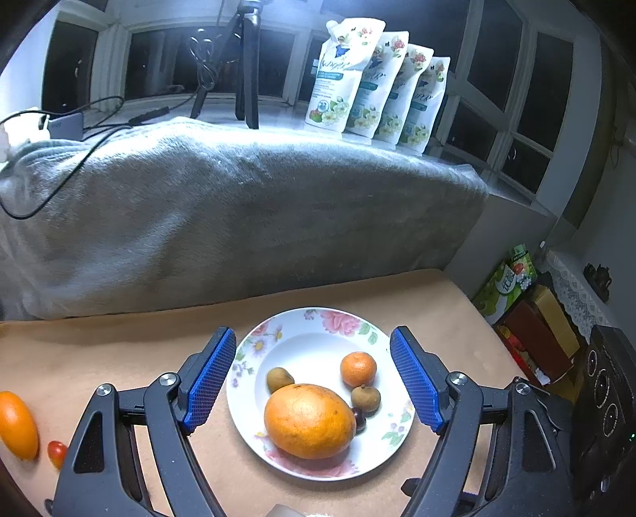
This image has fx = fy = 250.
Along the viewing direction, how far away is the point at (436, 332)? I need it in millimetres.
310 mm.
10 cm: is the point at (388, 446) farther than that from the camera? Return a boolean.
True
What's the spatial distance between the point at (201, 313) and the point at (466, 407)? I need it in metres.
0.257 m.
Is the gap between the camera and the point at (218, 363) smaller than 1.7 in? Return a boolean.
False
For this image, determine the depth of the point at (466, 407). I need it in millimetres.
56 mm.
